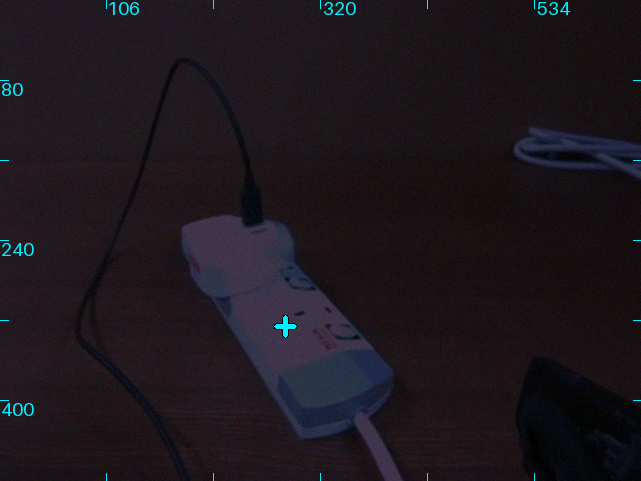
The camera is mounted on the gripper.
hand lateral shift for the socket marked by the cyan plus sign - Right 2.4 cm
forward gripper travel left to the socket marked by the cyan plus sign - 21.0 cm
